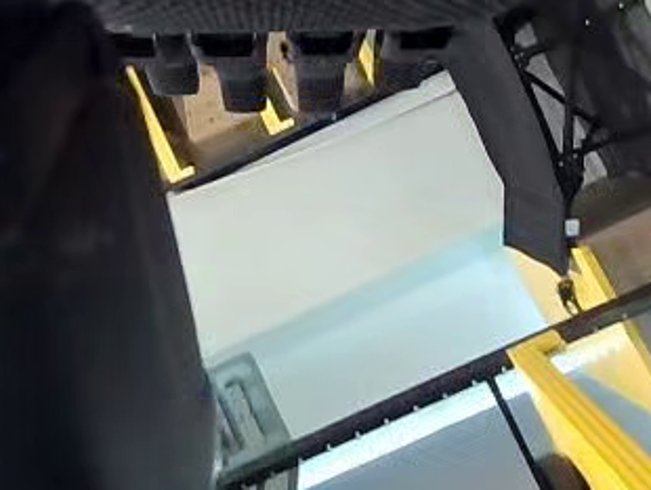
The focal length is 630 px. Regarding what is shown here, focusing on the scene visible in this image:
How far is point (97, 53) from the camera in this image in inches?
2.33

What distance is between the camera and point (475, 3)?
7.6cm

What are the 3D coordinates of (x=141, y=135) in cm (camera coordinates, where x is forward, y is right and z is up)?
(7.0, -2.1, 1.2)

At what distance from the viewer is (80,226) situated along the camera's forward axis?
5.4 cm

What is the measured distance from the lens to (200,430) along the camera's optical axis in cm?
8.5

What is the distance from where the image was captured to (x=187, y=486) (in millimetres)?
80

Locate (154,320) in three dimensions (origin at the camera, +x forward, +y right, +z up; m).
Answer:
(0.071, -0.019, -0.009)

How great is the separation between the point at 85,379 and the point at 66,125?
0.97 inches

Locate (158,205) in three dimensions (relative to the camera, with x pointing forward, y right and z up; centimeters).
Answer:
(7.4, -2.0, 0.4)

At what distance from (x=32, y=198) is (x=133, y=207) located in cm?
1.6

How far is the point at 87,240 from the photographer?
2.18 inches

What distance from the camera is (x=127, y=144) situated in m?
0.064

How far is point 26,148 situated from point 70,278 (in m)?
0.013

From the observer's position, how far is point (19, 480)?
0.187 feet

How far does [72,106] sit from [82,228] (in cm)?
1.1

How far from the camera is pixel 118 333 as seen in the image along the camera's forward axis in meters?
0.064
